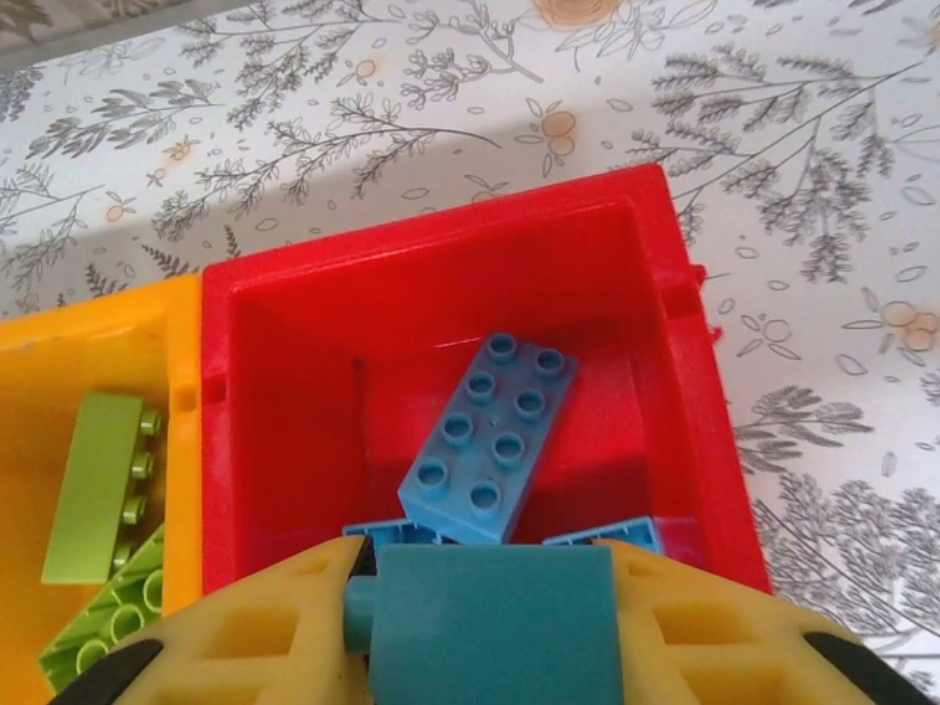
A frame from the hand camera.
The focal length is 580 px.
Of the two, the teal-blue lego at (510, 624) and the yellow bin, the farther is the yellow bin.
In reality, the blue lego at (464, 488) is 1.2 inches wide.
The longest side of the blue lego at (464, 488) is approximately 2.5 inches.
